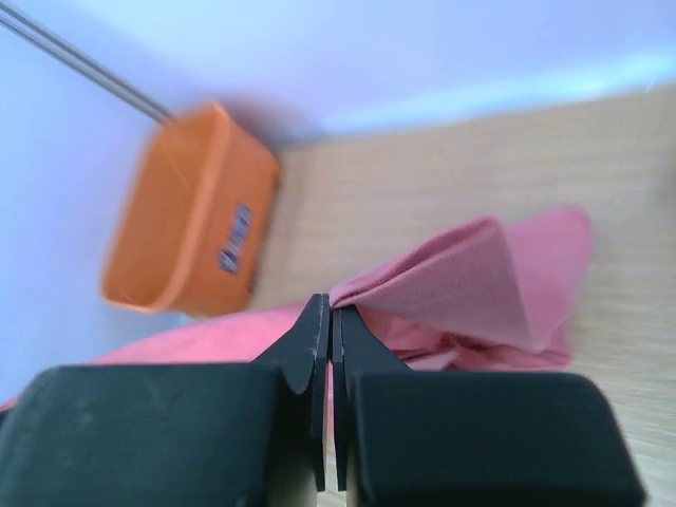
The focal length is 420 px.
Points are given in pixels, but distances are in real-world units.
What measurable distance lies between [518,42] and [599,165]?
0.614ft

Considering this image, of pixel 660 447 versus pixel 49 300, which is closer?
pixel 660 447

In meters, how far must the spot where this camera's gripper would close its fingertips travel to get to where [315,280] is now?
0.564

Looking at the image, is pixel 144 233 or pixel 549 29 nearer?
pixel 549 29

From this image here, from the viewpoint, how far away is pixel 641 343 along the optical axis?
1.437 ft

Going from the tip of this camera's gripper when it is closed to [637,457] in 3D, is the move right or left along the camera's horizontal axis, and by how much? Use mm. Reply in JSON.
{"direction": "right", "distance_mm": 302}

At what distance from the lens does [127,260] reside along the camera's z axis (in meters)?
0.815

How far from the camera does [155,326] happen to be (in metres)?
0.881

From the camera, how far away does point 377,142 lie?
73.5cm

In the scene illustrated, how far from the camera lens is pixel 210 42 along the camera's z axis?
63.9 centimetres

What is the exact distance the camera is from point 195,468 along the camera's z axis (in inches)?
1.18

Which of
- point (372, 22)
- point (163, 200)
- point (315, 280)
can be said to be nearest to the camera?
point (372, 22)

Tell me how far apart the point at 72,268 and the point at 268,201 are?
377 mm

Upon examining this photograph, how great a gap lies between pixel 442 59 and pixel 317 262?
37.1 centimetres

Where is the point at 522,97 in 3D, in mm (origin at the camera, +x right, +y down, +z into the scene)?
(270, -230, 607)

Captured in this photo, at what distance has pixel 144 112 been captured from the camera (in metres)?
0.844

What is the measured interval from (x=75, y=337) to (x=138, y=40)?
533 millimetres

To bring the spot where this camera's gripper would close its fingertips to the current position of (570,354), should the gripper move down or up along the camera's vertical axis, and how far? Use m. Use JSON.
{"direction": "down", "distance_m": 0.097}

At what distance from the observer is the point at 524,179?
1.861ft

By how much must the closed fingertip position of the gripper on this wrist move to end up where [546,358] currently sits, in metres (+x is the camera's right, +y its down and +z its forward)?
(0.233, 0.100, 0.308)

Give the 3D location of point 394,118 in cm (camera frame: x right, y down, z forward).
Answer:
(9.8, -24.0, 73.9)

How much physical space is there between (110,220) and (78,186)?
3.24 inches

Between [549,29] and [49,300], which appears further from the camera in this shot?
[49,300]

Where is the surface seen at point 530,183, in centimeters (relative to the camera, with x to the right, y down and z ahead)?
(26.1, -9.5, 56.1)

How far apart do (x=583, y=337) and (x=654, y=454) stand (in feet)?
0.411

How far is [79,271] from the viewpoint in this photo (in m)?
0.756

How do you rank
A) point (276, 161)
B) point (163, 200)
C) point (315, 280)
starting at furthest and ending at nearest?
1. point (163, 200)
2. point (276, 161)
3. point (315, 280)
